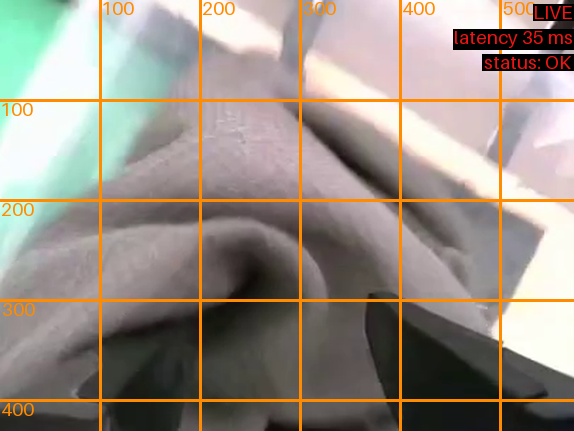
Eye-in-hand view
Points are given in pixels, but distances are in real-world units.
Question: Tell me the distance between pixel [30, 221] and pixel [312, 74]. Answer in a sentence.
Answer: Pixel [30, 221] and pixel [312, 74] are 18.4 cm apart.

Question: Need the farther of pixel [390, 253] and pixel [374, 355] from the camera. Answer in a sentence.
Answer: From the camera's viewpoint, the farther of pixel [390, 253] and pixel [374, 355] is pixel [390, 253].

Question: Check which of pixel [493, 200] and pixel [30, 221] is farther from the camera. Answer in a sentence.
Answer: Of pixel [493, 200] and pixel [30, 221], the one sitting further away is pixel [493, 200].

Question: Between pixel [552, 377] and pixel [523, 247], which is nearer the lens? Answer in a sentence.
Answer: Comparing how far pixel [523, 247] and pixel [552, 377] are from the camera, the nearer is pixel [552, 377].

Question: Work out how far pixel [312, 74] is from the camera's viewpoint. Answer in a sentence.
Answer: Along the camera's viewing axis, pixel [312, 74] is 28.1 cm out.

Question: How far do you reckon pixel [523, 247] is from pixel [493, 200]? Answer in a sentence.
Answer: The real-world distance between pixel [523, 247] and pixel [493, 200] is approximately 3.7 cm.

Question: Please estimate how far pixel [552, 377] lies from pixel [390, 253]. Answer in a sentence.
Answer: From pixel [552, 377] to pixel [390, 253] it is 6.4 cm.

